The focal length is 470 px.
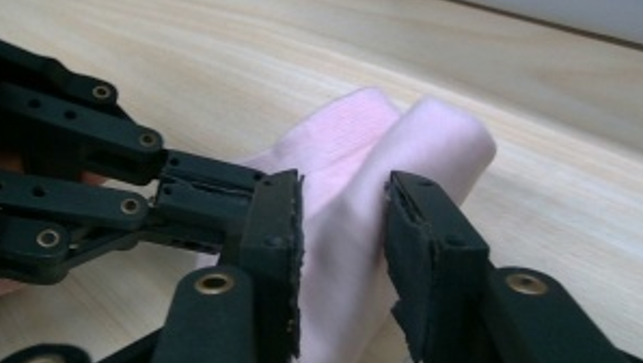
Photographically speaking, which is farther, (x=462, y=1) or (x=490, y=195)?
(x=462, y=1)

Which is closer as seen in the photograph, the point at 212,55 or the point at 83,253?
the point at 83,253

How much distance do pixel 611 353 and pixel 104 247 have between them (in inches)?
4.74

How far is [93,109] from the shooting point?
0.489ft

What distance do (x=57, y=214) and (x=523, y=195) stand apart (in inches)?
5.59

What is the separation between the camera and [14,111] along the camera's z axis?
0.132m

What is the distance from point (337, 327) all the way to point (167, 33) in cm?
20.8

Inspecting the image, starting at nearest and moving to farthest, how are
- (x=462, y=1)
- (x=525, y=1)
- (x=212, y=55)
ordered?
(x=525, y=1)
(x=462, y=1)
(x=212, y=55)

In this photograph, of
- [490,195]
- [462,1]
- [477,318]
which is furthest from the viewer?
[462,1]

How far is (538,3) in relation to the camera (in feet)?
0.590

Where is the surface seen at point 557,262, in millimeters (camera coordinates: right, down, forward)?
(71, 25, 144)

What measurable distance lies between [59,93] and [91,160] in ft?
0.077

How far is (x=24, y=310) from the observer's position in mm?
185

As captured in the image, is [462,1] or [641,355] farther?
[462,1]

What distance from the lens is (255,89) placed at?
21.4 cm

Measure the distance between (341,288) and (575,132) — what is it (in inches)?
4.37

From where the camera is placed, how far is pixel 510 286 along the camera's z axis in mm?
68

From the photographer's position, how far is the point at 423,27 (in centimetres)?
20.5

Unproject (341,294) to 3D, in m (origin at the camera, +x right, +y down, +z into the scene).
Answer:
(0.004, 0.024, 0.100)

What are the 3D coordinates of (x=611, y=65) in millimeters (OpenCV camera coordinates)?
(104, -42, 172)

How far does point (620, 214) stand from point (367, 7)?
0.449ft

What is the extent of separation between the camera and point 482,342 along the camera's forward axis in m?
0.071

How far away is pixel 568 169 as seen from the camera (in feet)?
0.518
